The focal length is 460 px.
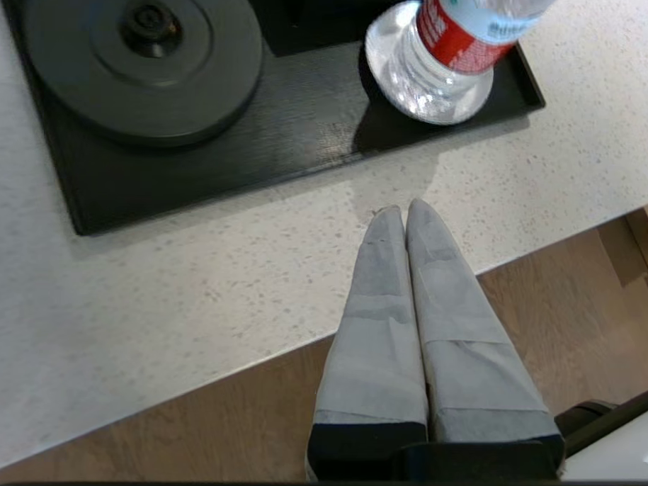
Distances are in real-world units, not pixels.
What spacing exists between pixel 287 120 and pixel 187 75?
0.072 meters

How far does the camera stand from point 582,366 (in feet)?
4.097

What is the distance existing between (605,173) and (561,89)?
0.281 ft

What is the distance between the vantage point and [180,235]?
0.306m

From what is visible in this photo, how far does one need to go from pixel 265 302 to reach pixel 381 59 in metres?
0.200

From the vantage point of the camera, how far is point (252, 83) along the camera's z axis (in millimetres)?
320

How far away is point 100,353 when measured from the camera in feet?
0.924

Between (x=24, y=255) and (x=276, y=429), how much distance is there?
34.56 inches

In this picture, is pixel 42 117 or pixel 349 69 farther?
pixel 349 69

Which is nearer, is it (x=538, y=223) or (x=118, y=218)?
(x=118, y=218)

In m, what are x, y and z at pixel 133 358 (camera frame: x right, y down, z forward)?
(-0.114, 0.069, 0.285)

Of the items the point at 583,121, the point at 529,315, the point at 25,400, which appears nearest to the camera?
the point at 25,400

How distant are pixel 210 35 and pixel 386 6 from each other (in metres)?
0.145

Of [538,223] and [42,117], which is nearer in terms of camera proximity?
[42,117]

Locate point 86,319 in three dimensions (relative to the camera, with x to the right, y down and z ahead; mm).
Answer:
(-141, 46, 284)

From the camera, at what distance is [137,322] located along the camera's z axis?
28.9 centimetres

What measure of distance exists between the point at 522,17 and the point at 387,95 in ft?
0.379

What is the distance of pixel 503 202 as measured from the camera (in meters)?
0.365

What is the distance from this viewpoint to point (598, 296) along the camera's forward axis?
50.82 inches

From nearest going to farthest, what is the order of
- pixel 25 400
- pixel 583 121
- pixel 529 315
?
pixel 25 400 < pixel 583 121 < pixel 529 315

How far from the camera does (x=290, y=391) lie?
1.073 meters

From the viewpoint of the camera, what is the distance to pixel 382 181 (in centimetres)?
34.5

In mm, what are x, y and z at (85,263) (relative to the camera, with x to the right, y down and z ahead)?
(-144, 12, 291)
